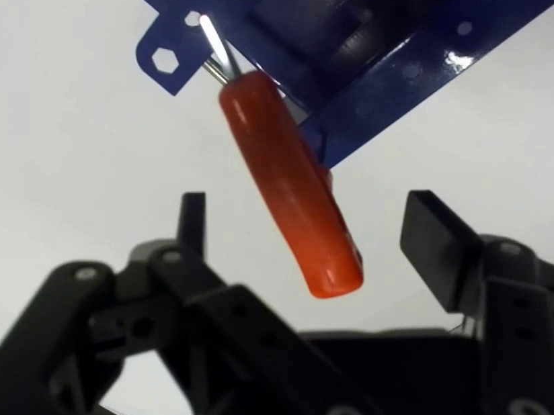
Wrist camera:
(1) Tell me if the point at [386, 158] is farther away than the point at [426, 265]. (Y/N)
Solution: Y.
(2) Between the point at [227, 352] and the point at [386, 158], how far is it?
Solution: About 26.3 centimetres.
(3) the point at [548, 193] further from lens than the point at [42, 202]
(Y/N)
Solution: N.
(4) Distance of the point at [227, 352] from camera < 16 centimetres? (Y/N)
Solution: Y.
